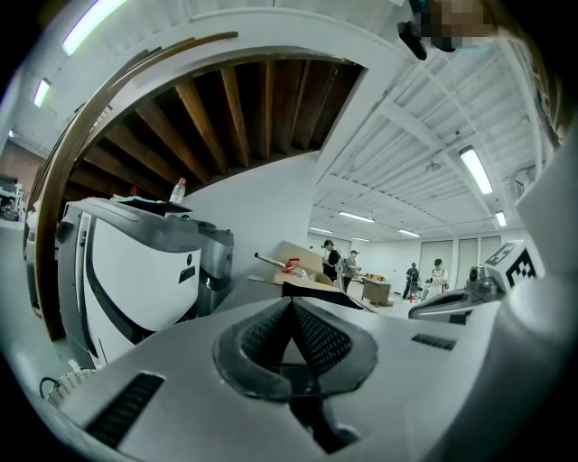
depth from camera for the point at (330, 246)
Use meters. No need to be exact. approximately 2.80 m
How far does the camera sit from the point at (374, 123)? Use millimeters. approximately 1147 mm
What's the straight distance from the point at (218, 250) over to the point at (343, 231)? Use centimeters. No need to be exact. approximately 471 cm
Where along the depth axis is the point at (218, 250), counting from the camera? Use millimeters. approximately 1027 mm
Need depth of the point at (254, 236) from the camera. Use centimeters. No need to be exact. approximately 159 cm
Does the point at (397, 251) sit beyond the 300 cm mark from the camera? yes
